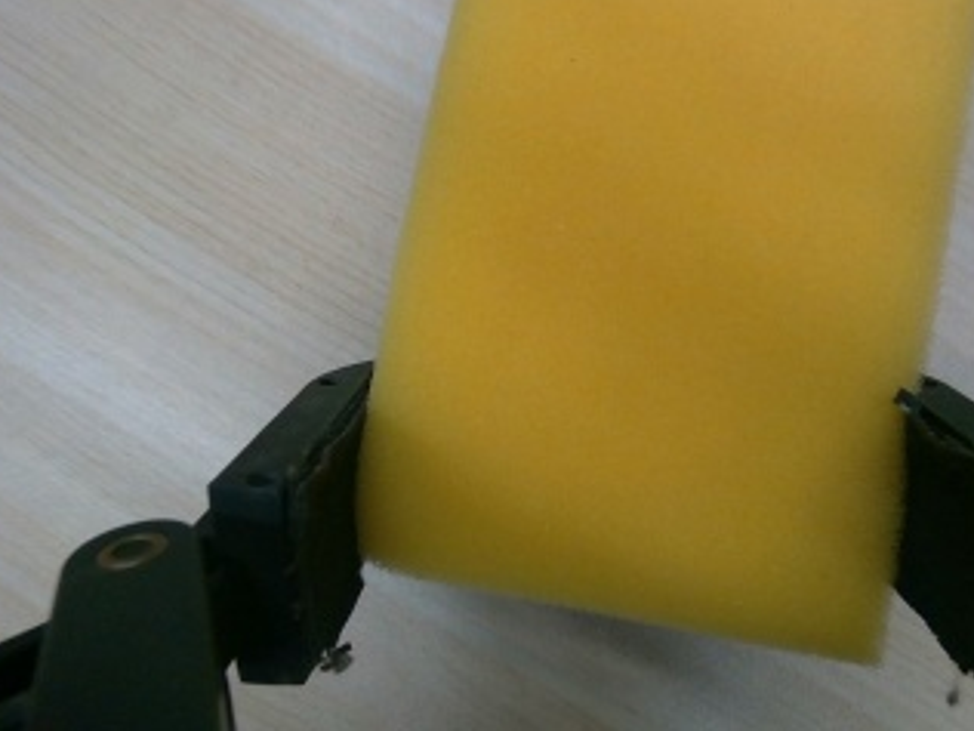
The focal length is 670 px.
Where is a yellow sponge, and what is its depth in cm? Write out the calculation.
Position in the image: (670, 266)
Endpoints: (405, 244), (925, 327)
Size in the image = √((925 - 405)² + (327 - 244)²) = 527 px
Physical size ≈ 7.0 cm
Depth = focal length · physical size / size in the image = 670 · 7.0 / 527 = 8.9 cm
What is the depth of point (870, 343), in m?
0.086
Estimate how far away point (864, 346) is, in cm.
8.6
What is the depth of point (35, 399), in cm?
12.3
